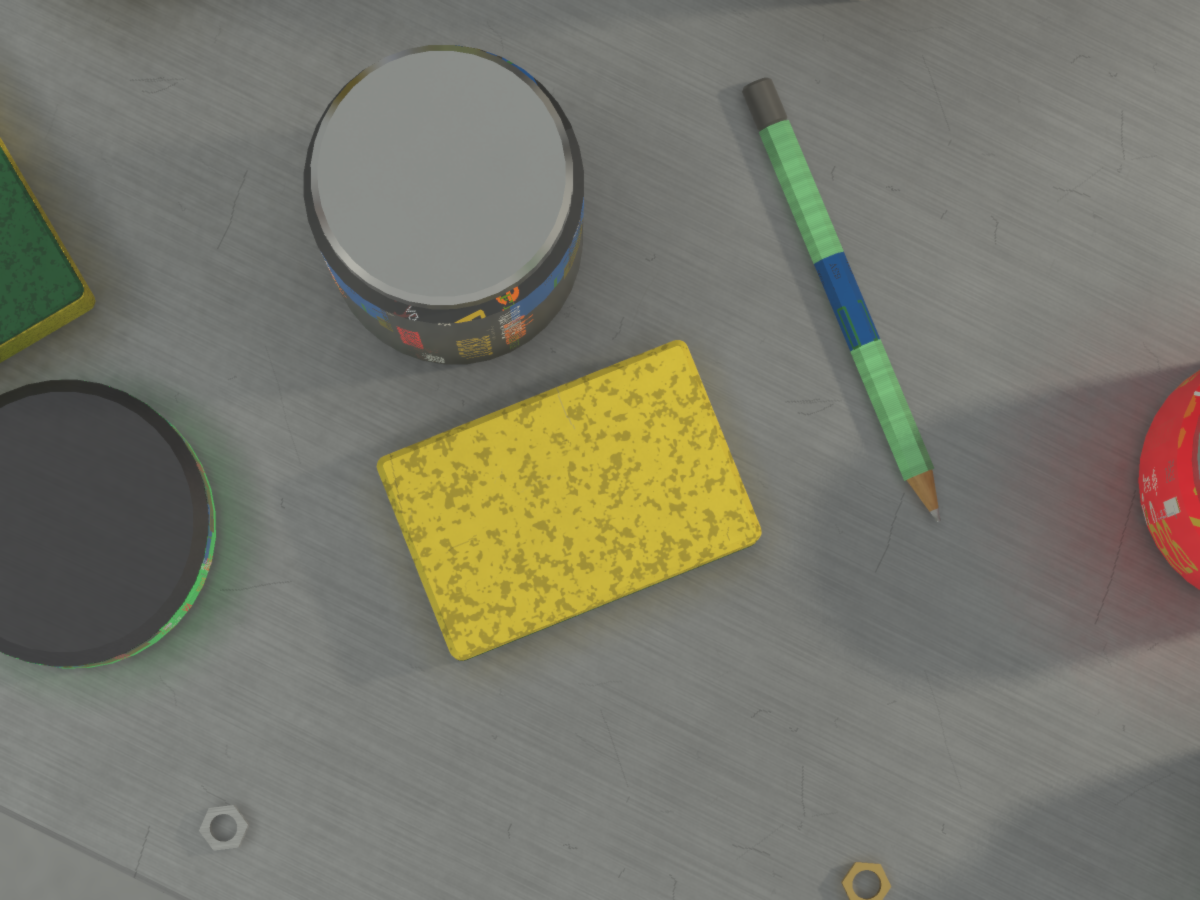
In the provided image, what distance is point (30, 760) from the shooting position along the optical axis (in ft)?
4.108

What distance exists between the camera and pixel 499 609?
1226 millimetres

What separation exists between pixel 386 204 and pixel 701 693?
0.213 m

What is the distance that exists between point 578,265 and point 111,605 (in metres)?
0.172

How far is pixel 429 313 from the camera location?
3.727 feet

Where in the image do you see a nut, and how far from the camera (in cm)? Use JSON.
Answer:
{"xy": [208, 827], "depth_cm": 124.4}

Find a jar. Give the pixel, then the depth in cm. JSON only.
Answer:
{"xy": [447, 202], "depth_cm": 112.1}

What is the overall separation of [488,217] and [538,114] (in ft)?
0.102

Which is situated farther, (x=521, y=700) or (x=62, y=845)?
(x=62, y=845)

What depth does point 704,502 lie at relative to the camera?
122.9cm

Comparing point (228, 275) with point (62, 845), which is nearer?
point (228, 275)

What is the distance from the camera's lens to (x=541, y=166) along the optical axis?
112.2cm

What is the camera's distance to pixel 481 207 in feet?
3.677

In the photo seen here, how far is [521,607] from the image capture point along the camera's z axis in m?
1.226

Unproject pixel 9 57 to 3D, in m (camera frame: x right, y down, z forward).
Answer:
(-0.180, -0.120, 1.268)

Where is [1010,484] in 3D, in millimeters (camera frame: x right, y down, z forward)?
(125, 10, 1260)

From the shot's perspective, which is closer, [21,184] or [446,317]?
[446,317]

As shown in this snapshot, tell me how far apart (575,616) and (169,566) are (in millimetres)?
125

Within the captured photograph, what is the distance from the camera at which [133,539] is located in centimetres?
122.2
